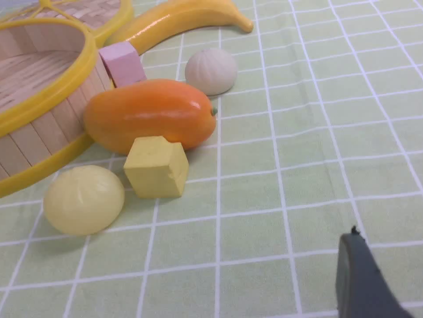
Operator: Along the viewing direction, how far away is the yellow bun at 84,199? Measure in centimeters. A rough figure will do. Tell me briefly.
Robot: The yellow bun at 84,199 has a depth from the camera of 30 centimeters.
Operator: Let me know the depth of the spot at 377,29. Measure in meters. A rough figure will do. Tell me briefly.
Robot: From the lens, the spot at 377,29 is about 0.45 meters away.
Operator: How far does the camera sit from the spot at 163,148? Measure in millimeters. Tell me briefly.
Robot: The spot at 163,148 has a depth from the camera of 313 millimeters.
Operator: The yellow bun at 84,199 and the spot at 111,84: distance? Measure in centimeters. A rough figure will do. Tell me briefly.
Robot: distance from the yellow bun at 84,199 to the spot at 111,84 is roughly 17 centimeters
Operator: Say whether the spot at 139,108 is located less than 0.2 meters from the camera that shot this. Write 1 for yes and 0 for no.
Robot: 0
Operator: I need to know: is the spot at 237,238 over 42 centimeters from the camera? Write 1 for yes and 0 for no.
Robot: 0
